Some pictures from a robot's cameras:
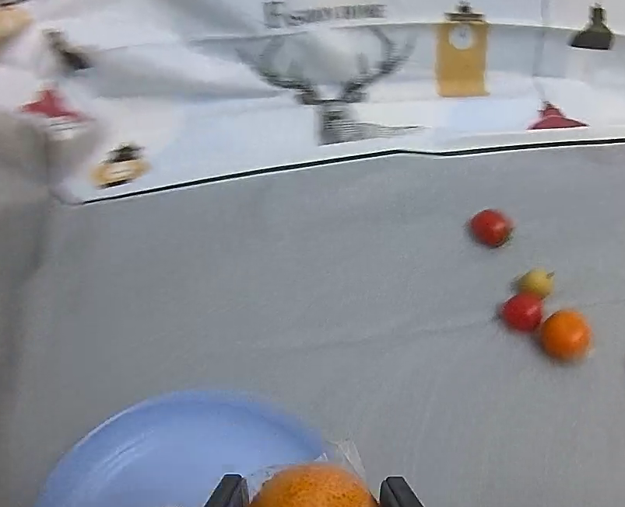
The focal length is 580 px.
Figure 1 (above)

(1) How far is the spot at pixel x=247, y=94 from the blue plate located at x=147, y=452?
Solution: 16.2 inches
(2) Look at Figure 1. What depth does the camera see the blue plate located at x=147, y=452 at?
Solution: 13.3 inches
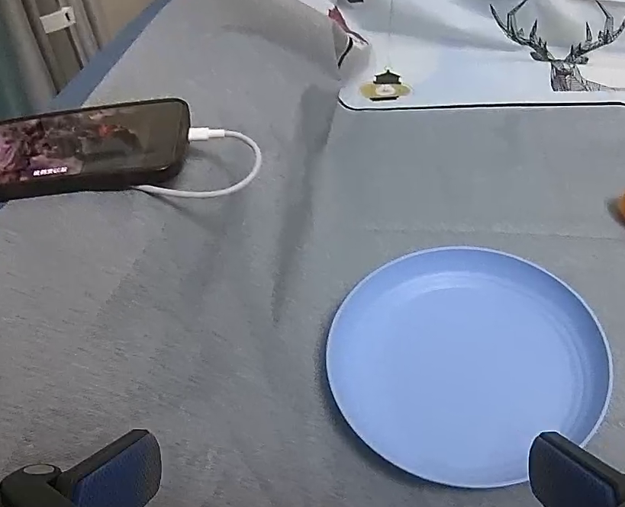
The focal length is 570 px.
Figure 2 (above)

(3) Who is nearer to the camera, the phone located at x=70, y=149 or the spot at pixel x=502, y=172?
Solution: The phone located at x=70, y=149
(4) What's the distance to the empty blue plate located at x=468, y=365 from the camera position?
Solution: 14.8 inches
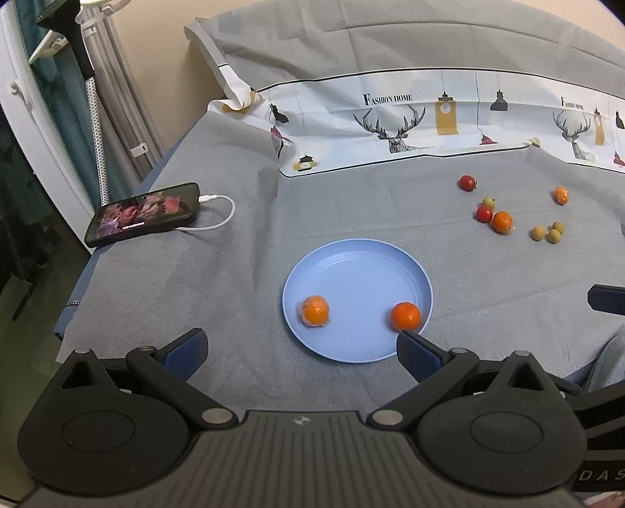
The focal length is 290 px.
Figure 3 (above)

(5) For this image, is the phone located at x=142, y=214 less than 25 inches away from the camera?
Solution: Yep
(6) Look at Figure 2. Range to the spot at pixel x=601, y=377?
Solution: 13.4 inches
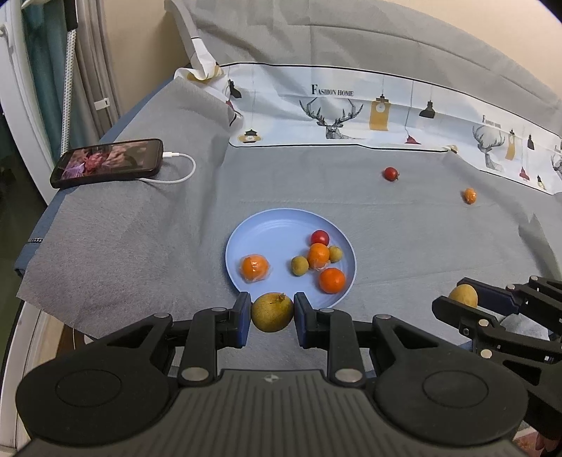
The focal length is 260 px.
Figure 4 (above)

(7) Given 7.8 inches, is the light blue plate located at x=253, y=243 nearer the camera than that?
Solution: Nope
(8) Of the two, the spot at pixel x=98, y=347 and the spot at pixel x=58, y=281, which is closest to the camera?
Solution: The spot at pixel x=98, y=347
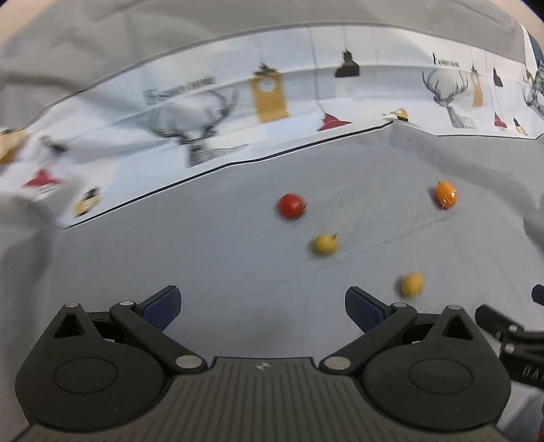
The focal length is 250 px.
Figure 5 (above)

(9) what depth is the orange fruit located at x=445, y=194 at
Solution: 11.7 inches
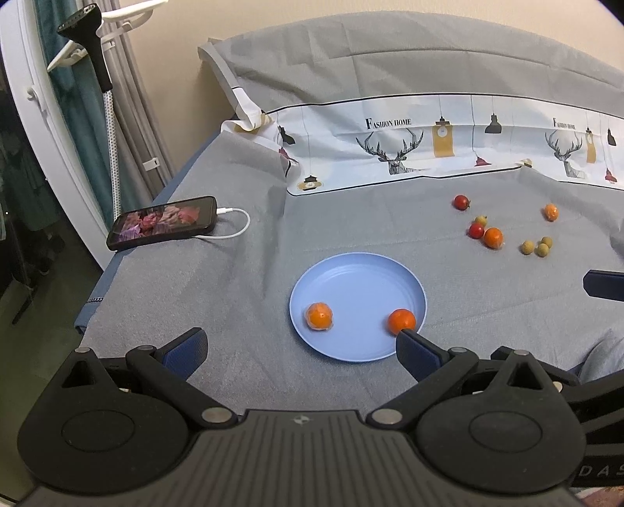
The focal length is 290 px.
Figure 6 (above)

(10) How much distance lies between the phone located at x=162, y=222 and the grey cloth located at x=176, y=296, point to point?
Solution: 4.8 inches
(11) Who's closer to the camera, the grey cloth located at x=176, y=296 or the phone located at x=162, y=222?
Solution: The grey cloth
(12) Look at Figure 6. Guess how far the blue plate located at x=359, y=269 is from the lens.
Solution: 18.1 inches
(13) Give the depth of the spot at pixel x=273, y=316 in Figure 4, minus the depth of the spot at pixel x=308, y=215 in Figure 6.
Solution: -18.7 inches
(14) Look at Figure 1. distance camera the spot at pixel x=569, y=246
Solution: 19.2 inches
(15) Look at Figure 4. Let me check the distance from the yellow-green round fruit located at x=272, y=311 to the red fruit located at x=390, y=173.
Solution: 20.9 inches
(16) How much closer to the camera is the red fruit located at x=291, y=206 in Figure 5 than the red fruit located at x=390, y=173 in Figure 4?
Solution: 9.6 inches
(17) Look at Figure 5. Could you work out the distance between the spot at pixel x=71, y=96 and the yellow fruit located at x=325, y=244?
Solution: 19.3 inches
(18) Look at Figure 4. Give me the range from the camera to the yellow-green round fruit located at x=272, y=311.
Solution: 5.1 inches
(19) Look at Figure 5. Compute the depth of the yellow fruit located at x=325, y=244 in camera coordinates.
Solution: 10.7 inches
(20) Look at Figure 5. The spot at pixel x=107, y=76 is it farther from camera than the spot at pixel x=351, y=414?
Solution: Yep
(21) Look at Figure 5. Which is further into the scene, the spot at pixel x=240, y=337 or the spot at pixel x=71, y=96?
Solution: The spot at pixel x=71, y=96
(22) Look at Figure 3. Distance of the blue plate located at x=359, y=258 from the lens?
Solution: 16.6 inches
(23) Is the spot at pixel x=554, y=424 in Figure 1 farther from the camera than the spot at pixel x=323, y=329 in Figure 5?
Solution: Yep
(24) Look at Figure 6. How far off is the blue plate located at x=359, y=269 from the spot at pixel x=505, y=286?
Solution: 10.0 inches
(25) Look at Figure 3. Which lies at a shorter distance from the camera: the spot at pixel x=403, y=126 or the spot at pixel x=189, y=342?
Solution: The spot at pixel x=189, y=342
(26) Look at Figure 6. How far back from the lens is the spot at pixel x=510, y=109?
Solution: 22.5 inches
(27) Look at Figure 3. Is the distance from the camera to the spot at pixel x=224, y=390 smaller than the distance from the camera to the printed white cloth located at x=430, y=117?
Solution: Yep
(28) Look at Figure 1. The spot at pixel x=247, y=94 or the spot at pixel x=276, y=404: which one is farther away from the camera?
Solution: The spot at pixel x=247, y=94
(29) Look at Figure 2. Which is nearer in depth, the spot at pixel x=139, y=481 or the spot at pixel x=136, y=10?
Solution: The spot at pixel x=139, y=481
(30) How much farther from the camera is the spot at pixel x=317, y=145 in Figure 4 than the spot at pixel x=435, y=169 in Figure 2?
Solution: 3.5 inches
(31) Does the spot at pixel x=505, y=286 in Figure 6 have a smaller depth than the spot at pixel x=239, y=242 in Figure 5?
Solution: Nope
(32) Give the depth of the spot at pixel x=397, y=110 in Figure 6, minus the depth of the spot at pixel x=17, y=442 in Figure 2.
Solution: 17.1 inches
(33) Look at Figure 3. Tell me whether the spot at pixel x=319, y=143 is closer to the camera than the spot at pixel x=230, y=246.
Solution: Nope
